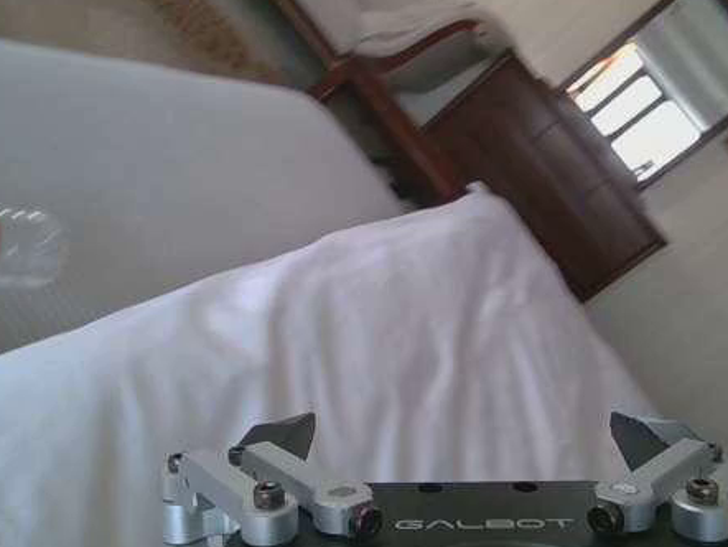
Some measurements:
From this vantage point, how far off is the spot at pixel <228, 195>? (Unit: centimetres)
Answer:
The camera is 98.1 centimetres from the spot at pixel <228, 195>.
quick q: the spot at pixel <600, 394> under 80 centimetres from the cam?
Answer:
Nope.
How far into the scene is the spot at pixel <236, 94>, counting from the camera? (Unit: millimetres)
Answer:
1265 millimetres, roughly.
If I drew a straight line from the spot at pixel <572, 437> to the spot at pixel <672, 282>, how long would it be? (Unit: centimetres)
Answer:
Just about 279.8 centimetres.
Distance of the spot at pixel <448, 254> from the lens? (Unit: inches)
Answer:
That's 41.0 inches.
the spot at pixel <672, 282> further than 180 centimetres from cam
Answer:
Yep.
